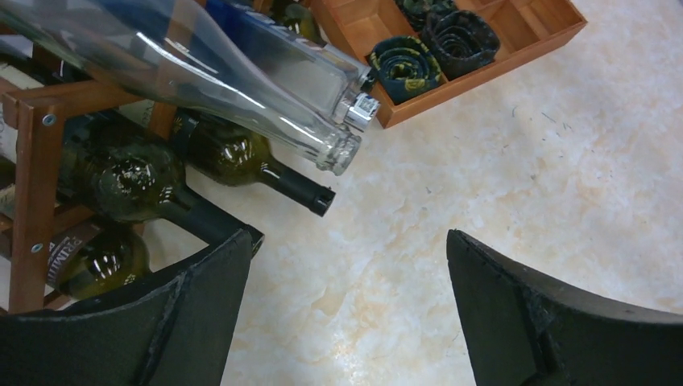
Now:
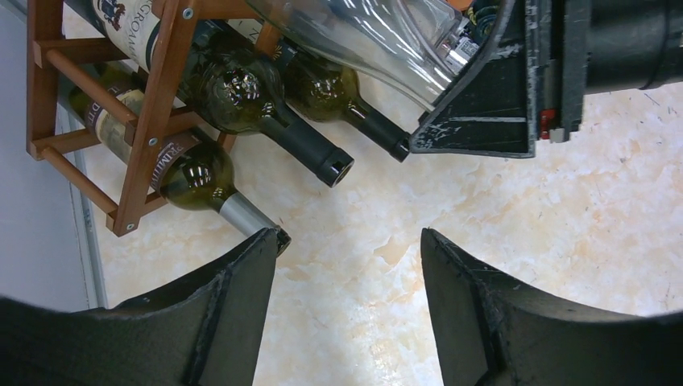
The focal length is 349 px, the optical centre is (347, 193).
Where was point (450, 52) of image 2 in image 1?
[350, 109]
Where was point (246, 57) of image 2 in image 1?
[135, 145]
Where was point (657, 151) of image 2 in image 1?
[560, 165]
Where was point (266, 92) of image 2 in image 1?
[163, 175]
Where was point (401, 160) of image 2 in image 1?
[322, 214]
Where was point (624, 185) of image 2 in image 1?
[538, 200]
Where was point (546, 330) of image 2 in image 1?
on the gripper
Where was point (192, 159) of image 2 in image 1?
[95, 250]
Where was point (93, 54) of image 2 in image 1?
out of view
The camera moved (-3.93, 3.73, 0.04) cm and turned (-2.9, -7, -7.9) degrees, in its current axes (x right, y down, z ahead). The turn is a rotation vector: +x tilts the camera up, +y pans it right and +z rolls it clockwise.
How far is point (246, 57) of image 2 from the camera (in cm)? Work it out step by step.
Same point in image 1: (135, 145)
Lens distortion: small
With the camera's turn undone = (135, 145) rotated by (2.9, 7, 7.9) degrees = (197, 106)
Parallax in x = 197 - 246 = -49 px
Pixels from centre = 197 - 347 = -150 px
Depth = (focal length * move right - pixels from centre * move ahead) / parallax = (349 * (-3.93) - (-150) * 0.04) / (-49) = (-1371.57 - (-6)) / (-49) = -1365.57 / (-49) = 27.9 cm
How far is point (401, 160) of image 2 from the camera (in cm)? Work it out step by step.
Same point in image 1: (322, 214)
Lens distortion: small
With the camera's turn undone = (322, 214) rotated by (2.9, 7, 7.9) degrees = (363, 196)
Parallax in x = 363 - 401 = -38 px
Pixels from centre = 363 - 347 = 16 px
Depth = (focal length * move right - pixels from centre * move ahead) / parallax = (349 * (-3.93) - 16 * 0.04) / (-38) = (-1371.57 - 0.64) / (-38) = -1372.21 / (-38) = 36.1 cm
